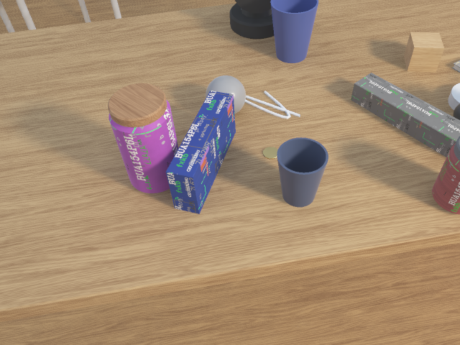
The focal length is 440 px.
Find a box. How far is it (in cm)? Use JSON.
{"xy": [407, 113], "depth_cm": 68.1}
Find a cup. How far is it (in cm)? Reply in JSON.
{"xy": [292, 28], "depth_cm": 78.0}
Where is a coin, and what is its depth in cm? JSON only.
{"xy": [270, 152], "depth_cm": 68.9}
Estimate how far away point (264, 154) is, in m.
0.686
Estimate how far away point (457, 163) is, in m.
0.544
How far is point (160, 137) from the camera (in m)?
0.572
